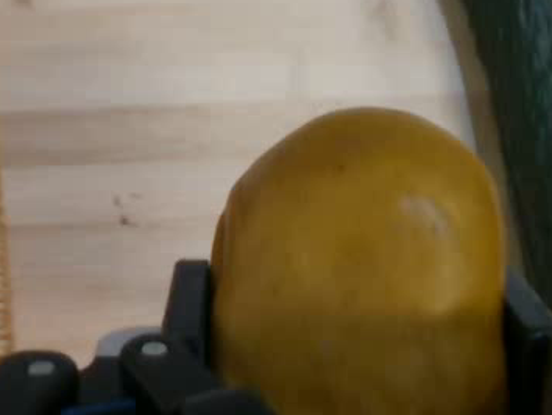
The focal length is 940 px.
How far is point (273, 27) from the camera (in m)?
0.398
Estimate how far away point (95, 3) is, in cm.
40.3
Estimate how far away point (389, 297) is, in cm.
15.1
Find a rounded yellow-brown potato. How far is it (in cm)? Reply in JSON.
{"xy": [359, 273], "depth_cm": 15.3}
